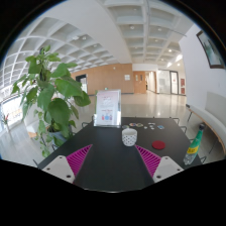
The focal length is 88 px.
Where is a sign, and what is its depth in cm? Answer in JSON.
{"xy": [108, 107], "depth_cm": 77.9}
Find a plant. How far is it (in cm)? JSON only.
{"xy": [50, 96], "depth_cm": 43.8}
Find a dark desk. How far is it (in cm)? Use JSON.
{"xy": [106, 167], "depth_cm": 35.0}
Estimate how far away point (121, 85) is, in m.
7.006
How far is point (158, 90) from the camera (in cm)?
647.9
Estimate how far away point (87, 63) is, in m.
6.109
